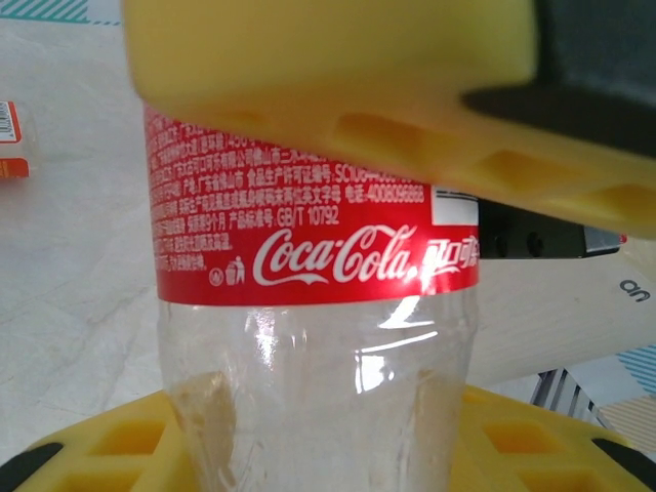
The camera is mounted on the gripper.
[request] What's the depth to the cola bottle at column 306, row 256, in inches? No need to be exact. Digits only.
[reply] 2
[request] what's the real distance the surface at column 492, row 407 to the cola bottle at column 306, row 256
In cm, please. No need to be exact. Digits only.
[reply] 5
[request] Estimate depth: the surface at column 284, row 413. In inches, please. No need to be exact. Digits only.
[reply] 2
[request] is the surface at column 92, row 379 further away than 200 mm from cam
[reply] Yes
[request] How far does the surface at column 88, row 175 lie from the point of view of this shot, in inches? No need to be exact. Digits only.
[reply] 15
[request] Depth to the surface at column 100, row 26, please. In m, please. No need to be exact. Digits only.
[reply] 0.48
